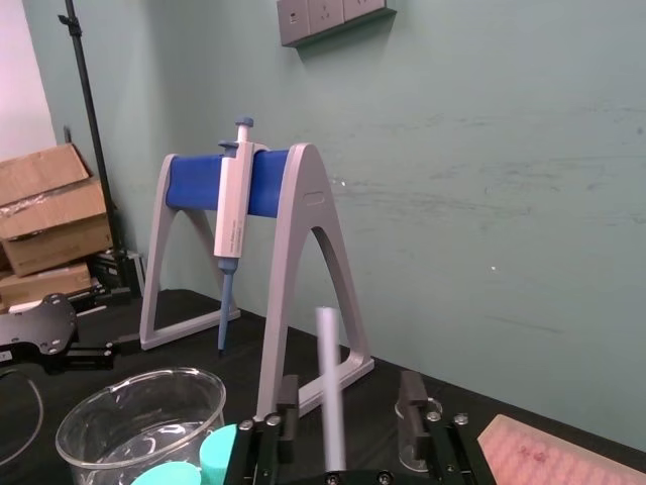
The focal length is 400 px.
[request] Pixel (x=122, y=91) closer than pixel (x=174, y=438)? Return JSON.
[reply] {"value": false}
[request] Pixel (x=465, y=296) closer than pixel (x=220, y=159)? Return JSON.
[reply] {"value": false}
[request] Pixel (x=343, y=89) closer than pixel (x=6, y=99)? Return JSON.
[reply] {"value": true}
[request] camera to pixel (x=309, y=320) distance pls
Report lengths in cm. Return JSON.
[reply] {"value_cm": 99.3}
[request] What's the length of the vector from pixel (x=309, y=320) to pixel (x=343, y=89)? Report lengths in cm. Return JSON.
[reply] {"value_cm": 54.2}
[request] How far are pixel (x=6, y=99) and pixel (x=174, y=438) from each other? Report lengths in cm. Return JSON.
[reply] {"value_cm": 250.5}
